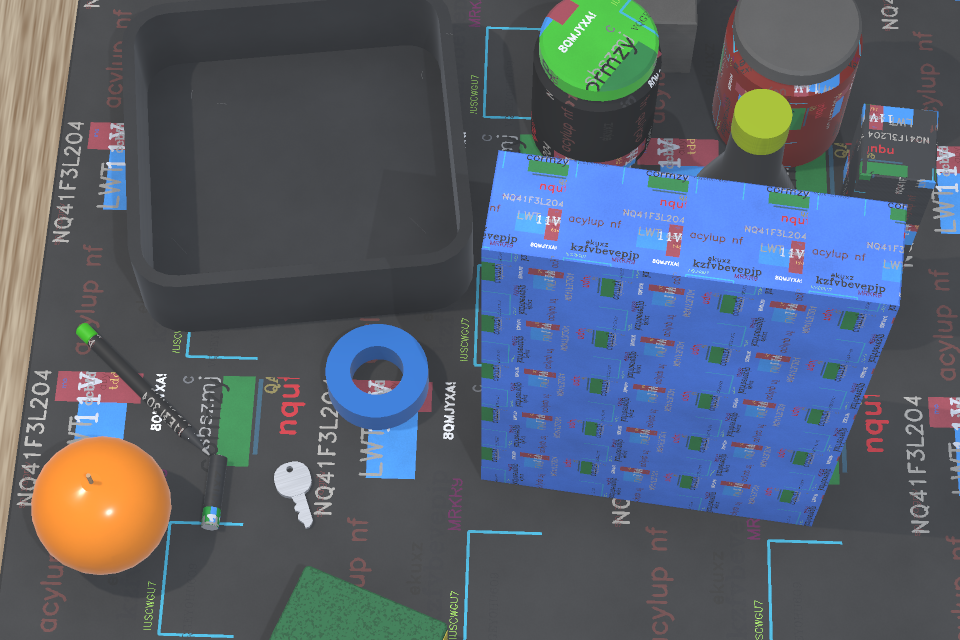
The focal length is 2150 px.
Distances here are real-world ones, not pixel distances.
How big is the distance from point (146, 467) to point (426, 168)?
0.917 feet

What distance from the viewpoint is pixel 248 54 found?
4.564 feet

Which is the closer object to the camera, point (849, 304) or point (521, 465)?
point (849, 304)

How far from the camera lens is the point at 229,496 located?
4.154 feet

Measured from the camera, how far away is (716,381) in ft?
3.600

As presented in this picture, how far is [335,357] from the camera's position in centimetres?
128.4

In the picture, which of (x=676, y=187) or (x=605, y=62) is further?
(x=605, y=62)

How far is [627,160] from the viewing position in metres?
1.346

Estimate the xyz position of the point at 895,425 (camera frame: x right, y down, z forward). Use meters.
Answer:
(0.249, 0.063, 1.286)

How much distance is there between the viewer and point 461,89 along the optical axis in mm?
1388

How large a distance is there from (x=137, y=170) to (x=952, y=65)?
530 mm

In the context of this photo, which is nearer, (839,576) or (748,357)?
(748,357)

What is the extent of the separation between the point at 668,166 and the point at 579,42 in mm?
124

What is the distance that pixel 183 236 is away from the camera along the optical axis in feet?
4.390

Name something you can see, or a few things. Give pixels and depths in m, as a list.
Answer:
- battery [214, 492]: 1.256 m

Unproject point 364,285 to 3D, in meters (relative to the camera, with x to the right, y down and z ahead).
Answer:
(-0.069, -0.021, 1.279)

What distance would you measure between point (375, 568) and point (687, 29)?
391 millimetres

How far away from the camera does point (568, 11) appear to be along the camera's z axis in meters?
1.289
